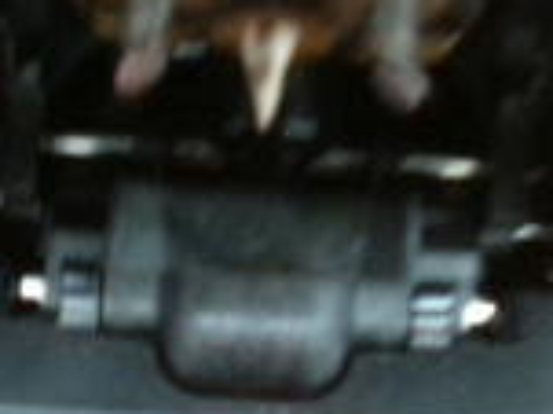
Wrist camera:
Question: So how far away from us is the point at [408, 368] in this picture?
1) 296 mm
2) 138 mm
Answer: 2

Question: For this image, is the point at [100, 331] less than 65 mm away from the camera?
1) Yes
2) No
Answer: 2

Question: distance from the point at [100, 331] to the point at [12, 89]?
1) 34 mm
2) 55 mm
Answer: 1

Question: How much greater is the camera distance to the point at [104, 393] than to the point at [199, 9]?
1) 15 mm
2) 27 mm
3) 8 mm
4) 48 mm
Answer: 4

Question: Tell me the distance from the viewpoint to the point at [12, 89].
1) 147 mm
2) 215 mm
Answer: 1

